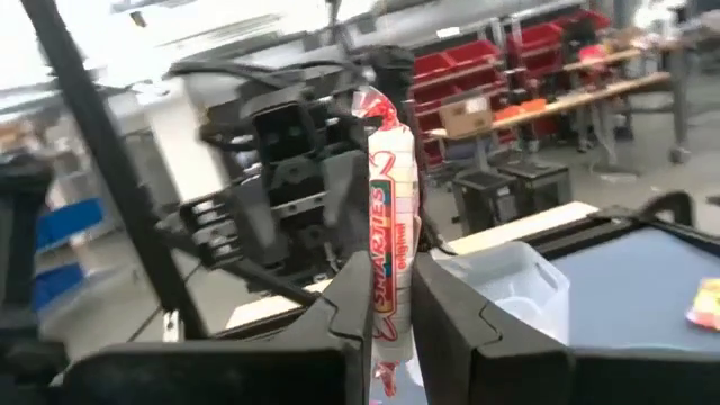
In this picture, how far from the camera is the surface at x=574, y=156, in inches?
146.5 in
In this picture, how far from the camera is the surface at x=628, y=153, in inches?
132.8 in
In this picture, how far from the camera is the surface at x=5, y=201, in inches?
20.5 in
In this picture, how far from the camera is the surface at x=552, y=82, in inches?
139.9 in
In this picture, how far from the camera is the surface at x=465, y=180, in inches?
94.9 in
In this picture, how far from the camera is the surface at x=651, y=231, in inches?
21.6 in
